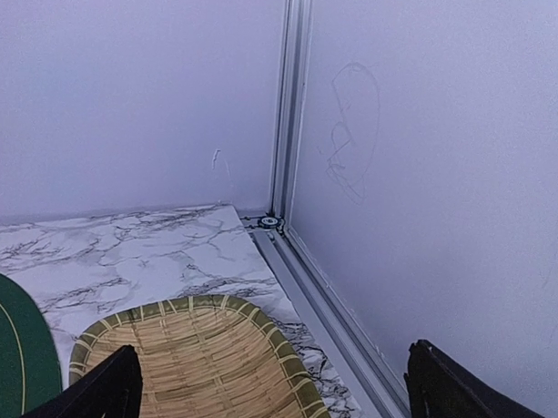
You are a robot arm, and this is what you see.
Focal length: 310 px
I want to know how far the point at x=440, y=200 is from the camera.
236 mm
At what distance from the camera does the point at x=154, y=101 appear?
413 mm
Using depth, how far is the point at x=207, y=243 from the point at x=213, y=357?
198 mm
